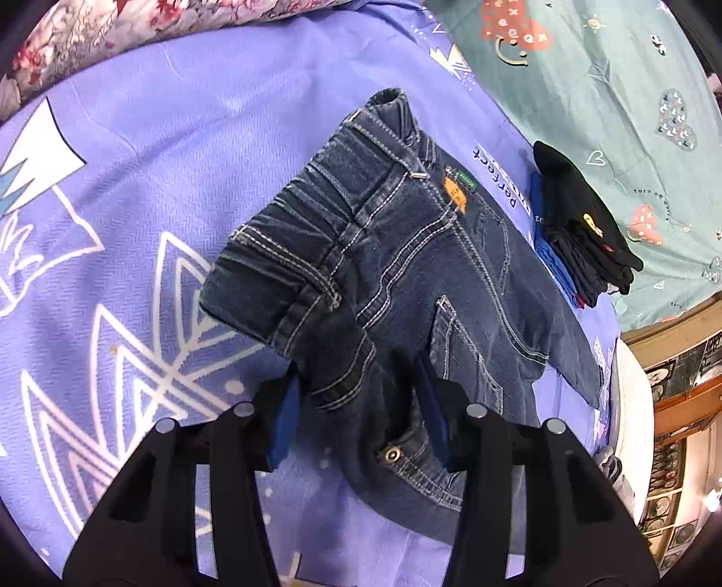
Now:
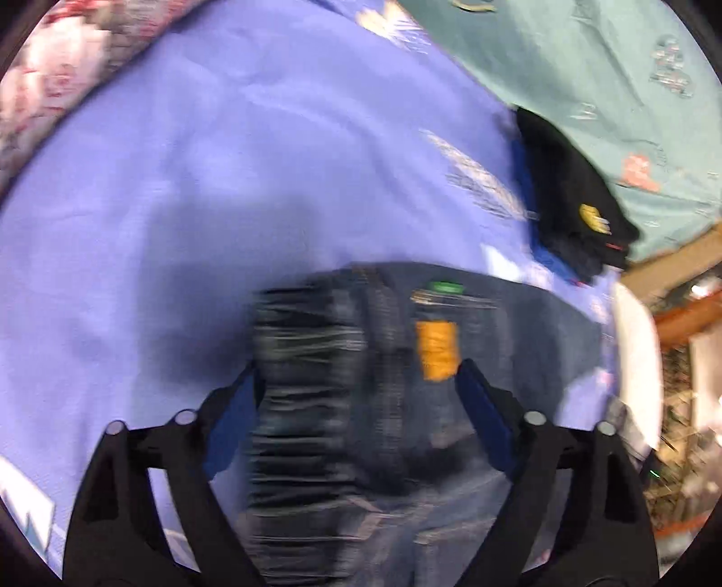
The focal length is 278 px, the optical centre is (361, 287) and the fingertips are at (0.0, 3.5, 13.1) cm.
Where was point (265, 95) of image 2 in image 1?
[361, 69]
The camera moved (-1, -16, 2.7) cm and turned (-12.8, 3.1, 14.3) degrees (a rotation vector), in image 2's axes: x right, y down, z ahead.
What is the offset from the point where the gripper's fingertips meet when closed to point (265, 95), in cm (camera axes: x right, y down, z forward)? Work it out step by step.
Same point in image 1: (361, 69)
Lens distortion: too large to triangulate
Estimated depth ≈ 16.8 cm
Right of the camera ≈ -7.4 cm
Down from the camera ≈ -14.9 cm
Offset = (right, down, depth) - fingertips = (-7.4, -14.9, 16.8) - (0.0, 3.5, 13.1) = (-7.4, -18.4, 3.7) cm
Would the fingertips close on that exact spot? no
